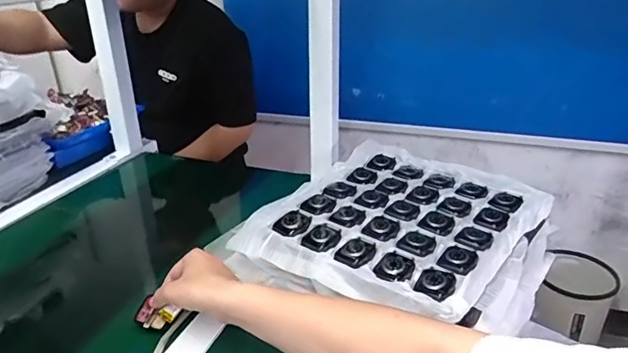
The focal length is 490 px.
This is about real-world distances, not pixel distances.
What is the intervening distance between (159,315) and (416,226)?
310 millimetres

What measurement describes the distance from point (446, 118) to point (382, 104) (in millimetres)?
155

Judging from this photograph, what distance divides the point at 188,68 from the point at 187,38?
8.6cm

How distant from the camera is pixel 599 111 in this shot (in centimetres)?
95.2

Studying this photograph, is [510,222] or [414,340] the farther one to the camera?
[510,222]

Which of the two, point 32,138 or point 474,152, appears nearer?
point 32,138

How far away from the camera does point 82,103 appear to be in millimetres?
1039

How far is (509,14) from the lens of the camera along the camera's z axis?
2.335 feet

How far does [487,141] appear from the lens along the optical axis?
1.164m

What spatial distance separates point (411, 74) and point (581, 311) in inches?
27.33

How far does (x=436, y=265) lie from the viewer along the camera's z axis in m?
0.521

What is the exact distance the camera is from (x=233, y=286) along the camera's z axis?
48.6 cm

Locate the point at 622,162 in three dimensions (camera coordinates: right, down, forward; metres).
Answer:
(0.674, -0.030, 1.079)

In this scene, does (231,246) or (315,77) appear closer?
(231,246)

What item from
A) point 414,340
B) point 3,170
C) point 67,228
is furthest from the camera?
point 67,228

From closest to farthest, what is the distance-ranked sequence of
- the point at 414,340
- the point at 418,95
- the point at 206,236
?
the point at 414,340 → the point at 418,95 → the point at 206,236

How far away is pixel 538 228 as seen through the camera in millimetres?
599

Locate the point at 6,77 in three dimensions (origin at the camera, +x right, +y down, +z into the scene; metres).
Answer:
(-0.490, -0.158, 0.786)

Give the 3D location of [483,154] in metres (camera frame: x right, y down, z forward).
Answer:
(0.407, -0.052, 1.181)

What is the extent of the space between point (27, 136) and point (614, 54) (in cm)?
96.4

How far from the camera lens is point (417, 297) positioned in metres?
0.485

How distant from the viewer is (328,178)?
27.70 inches

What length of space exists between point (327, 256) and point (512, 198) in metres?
0.256
